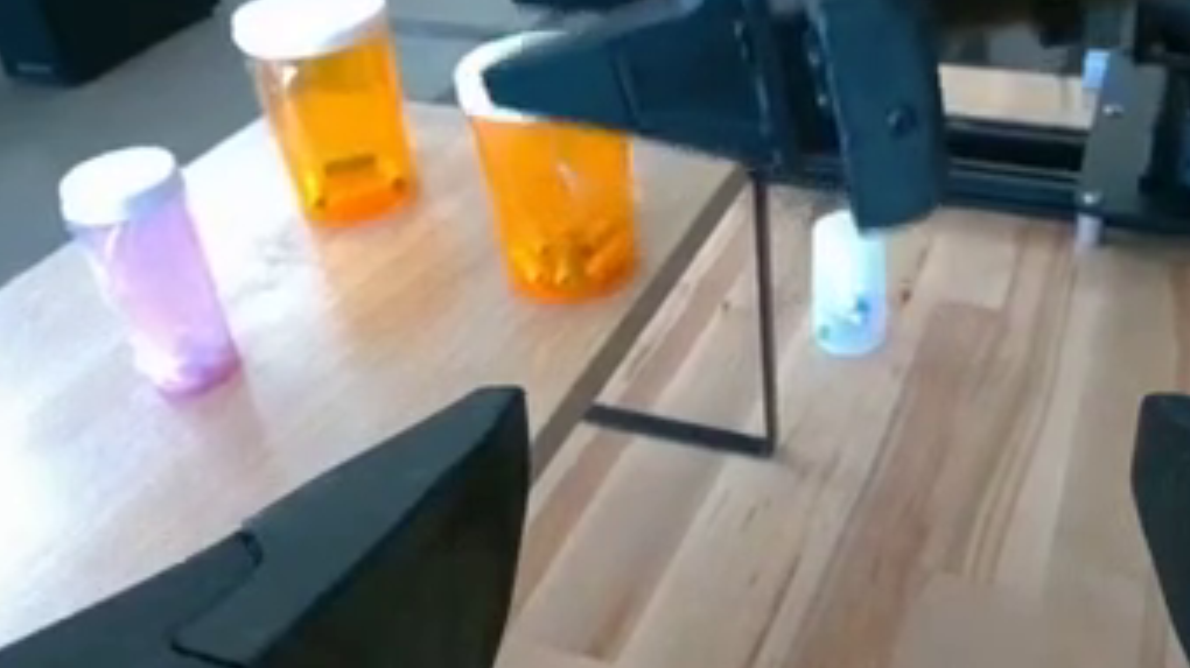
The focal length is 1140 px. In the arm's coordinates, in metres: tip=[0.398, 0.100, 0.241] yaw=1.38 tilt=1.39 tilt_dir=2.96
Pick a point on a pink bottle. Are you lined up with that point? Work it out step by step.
Pink bottle: pixel (127, 211)
Where the gripper would land if lowered straight down: below the image
Error right in the image: about -0.165 m
Error up in the image: about 0.153 m
Image right, in the arm's axes = (cos(yaw), sin(yaw)) = (cos(1.38), sin(1.38)) = (0.190, 0.982)
Image up, in the arm's axes = (-sin(yaw), cos(yaw)) = (-0.982, 0.190)
Move = error right * image right + error up * image up = -0.165 * (0.190, 0.982) + 0.153 * (-0.982, 0.190) = (-0.182, -0.133) m
Goal = tip + move = (0.398, 0.100) + (-0.182, -0.133) = (0.216, -0.033) m
Length of the move = sqrt((-0.182)^2 + (-0.133)^2) = 0.225 m
Lined up (within 0.02 m)? 0.225 >= 0.02, so no
